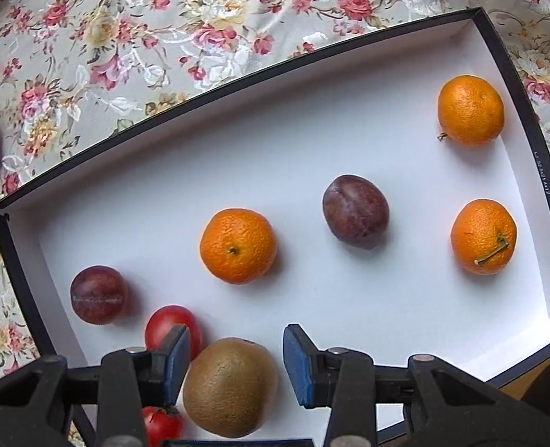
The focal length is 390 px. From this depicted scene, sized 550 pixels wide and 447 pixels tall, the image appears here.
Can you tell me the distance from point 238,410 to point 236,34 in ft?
0.72

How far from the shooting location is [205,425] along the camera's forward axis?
0.19m

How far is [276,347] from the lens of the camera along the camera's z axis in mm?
229

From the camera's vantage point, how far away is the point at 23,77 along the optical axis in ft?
0.76

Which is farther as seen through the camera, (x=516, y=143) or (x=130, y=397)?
(x=516, y=143)

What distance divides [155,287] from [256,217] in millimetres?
80

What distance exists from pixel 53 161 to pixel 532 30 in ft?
1.14

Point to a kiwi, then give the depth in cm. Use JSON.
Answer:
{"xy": [228, 387], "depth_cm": 18.7}

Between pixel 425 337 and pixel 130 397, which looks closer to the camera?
pixel 130 397

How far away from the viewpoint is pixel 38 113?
9.07 inches

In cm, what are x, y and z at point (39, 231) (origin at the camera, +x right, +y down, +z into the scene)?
(-15.8, 0.4, 22.8)

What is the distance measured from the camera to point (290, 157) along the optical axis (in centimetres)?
22.6

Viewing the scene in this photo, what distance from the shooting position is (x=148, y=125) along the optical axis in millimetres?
193

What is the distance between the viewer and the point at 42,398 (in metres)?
0.06

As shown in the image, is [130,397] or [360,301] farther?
[360,301]

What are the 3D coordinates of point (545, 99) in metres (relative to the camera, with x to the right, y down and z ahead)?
(0.202, -0.093, 0.226)

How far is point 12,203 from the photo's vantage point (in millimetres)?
198

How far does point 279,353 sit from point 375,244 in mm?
88
